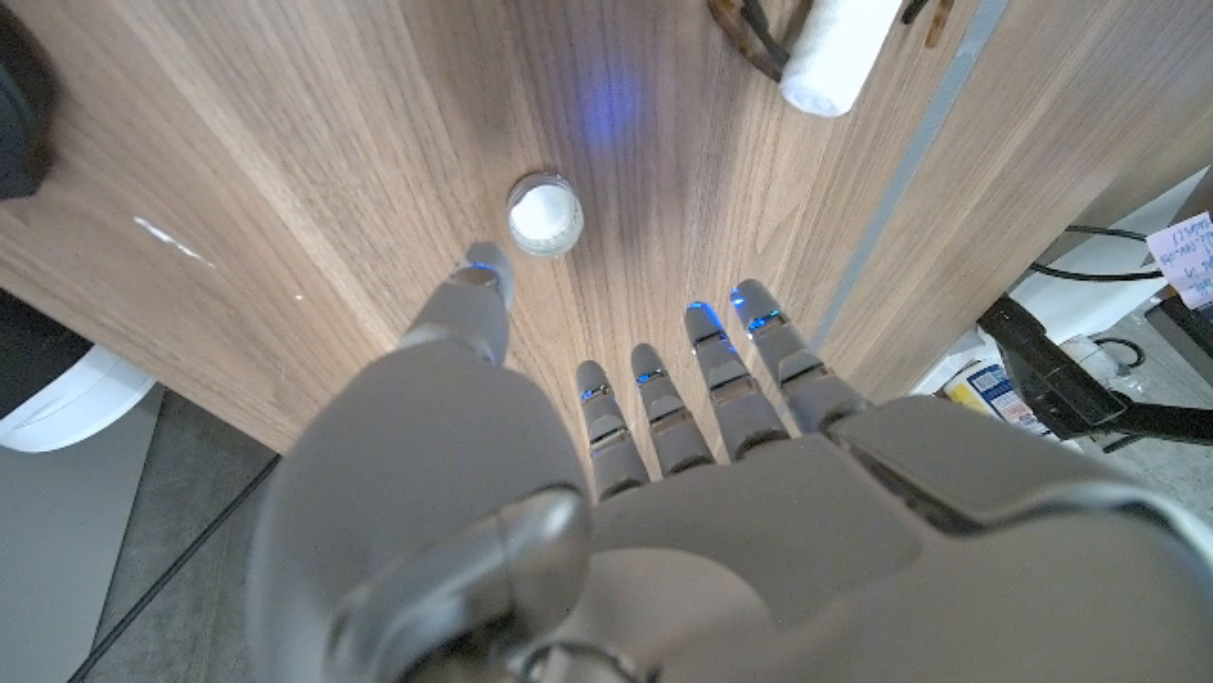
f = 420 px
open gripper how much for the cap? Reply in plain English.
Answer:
In reality, the cap is 1.5 in wide.
